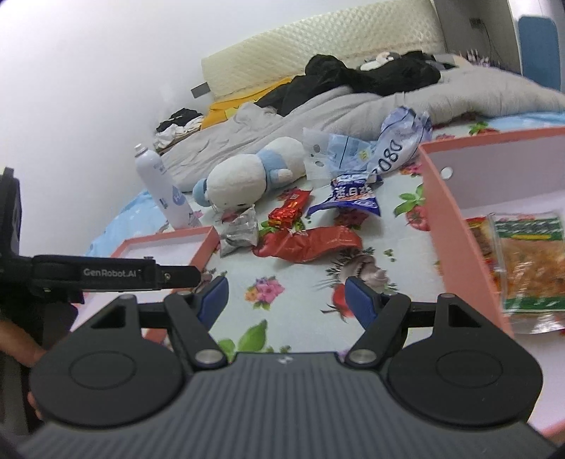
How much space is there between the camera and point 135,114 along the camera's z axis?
1627mm

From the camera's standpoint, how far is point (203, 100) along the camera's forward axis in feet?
6.471

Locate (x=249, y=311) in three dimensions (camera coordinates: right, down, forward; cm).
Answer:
(-5.0, 12.4, 33.7)

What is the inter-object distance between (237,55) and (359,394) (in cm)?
209.8

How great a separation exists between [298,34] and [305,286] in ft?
6.057

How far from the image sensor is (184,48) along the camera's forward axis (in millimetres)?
1717

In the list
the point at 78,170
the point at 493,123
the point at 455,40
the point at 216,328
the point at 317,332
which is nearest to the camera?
the point at 317,332

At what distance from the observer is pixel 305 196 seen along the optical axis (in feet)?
1.663

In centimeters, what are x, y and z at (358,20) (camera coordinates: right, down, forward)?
(50.1, -139.6, 139.9)

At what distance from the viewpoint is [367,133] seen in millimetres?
592

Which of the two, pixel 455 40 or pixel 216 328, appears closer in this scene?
pixel 216 328

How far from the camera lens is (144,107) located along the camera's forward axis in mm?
1719

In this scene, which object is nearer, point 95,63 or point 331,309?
point 331,309

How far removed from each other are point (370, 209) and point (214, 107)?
5.893 feet

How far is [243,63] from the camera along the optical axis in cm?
169.4

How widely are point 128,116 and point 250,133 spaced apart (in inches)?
50.33

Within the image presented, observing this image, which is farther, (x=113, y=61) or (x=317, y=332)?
(x=113, y=61)

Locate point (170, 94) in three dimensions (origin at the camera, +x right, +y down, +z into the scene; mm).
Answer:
(-1025, -1107, 1962)

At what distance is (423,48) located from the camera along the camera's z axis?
139.7cm

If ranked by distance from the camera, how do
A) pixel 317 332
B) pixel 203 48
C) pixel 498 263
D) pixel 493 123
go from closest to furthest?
pixel 498 263 < pixel 317 332 < pixel 493 123 < pixel 203 48

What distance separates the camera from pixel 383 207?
41.3 cm

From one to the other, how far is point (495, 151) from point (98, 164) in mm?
1834

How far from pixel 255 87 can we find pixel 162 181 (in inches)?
62.23
